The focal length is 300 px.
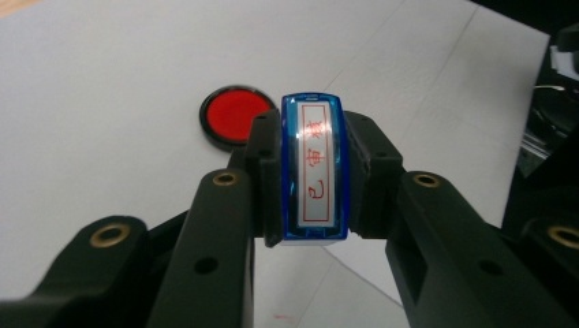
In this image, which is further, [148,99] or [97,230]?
[148,99]

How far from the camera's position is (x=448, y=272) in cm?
5.5

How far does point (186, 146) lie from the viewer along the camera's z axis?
0.247 meters

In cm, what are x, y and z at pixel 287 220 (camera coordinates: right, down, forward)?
(-0.1, 1.7, 9.0)

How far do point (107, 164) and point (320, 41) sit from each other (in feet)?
0.836

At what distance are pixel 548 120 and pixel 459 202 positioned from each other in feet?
2.742

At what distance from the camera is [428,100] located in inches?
12.62

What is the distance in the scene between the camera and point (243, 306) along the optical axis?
47 mm

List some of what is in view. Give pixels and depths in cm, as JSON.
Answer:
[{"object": "blue stamp", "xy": [314, 167], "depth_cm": 8.9}]

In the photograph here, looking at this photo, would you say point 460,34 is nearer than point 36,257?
No

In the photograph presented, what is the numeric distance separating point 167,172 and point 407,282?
20.4 centimetres

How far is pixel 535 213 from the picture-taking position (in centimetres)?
26.9

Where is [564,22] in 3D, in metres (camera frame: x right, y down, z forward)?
(0.417, -0.215, 0.448)

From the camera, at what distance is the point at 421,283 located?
7.2 centimetres

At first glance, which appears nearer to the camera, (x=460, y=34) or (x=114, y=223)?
(x=114, y=223)

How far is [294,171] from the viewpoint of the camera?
8.9 centimetres

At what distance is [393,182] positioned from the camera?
0.278ft

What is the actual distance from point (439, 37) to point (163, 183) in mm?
377
